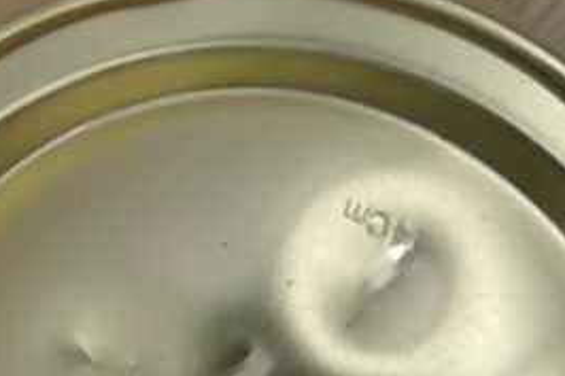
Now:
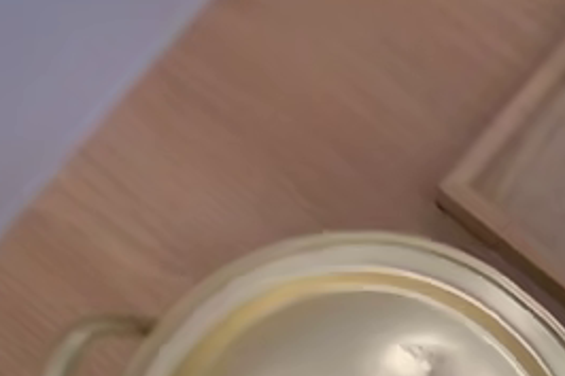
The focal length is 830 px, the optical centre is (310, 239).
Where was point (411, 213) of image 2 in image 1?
hidden
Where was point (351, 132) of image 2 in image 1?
out of view
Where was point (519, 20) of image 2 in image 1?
out of view
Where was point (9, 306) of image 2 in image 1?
out of view
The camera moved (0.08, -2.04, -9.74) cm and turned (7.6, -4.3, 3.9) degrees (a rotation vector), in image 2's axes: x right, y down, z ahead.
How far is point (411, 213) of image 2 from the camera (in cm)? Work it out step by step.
Same point in image 1: hidden, so can't triangulate
Estimated depth ≈ 35.4 cm
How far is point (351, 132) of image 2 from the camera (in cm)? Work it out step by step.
Same point in image 1: out of view, so can't triangulate
Estimated depth ≈ 36.6 cm
